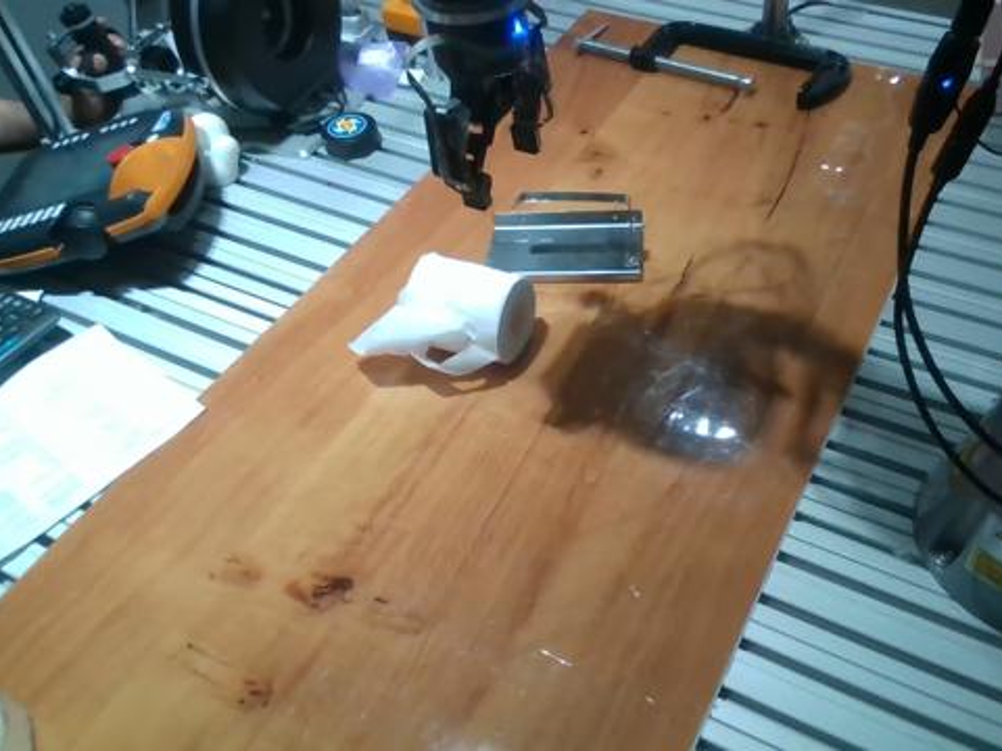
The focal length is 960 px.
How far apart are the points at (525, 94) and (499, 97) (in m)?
0.043
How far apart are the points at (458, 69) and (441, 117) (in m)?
0.038
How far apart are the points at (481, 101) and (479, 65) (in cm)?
3.6
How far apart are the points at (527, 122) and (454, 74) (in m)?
0.120
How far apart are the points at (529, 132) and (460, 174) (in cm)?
11.9
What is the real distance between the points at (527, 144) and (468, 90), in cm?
12.9
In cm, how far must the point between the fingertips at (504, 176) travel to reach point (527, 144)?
4.3
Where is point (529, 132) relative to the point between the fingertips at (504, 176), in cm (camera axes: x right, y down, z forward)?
2.1, -4.1, 0.9
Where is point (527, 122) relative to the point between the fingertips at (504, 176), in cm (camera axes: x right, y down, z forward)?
2.0, -4.8, 0.2
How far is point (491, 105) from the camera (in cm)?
75.9
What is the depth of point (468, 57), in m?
0.716
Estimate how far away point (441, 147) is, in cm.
74.4
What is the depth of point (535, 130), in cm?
84.5
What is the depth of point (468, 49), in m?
0.711
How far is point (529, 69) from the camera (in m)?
0.822
